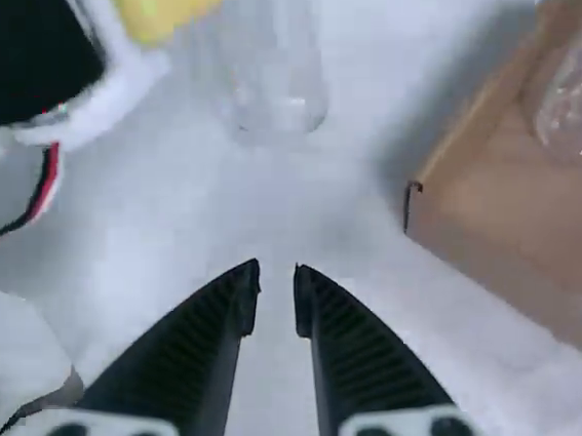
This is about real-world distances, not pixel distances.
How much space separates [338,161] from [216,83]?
0.293 ft

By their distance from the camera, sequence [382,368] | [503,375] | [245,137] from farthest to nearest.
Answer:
[245,137], [503,375], [382,368]

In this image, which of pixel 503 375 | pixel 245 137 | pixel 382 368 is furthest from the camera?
pixel 245 137

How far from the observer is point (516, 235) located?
0.21m

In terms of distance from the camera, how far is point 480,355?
0.19m

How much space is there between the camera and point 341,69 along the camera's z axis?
10.11 inches

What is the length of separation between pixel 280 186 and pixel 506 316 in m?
0.12

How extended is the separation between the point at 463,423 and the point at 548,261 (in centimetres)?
14.9

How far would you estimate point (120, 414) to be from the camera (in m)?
0.08

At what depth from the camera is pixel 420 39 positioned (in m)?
0.26

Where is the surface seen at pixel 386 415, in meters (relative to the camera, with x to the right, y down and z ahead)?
(0.017, 0.035, 0.081)

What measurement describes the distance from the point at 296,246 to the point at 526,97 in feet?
0.44

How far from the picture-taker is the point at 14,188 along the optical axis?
0.898ft

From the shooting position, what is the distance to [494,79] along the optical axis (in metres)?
0.19

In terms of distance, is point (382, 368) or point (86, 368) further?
point (86, 368)

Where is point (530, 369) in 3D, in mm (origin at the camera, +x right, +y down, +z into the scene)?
(96, 61, 184)

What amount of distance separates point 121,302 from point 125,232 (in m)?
0.04

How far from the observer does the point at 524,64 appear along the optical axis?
0.678 ft

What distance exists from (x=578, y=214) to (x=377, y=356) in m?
0.16

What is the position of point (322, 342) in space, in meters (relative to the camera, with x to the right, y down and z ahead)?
(0.007, 0.028, 0.103)

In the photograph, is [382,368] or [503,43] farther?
[503,43]

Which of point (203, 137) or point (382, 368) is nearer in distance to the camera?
point (382, 368)

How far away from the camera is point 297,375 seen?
0.20m
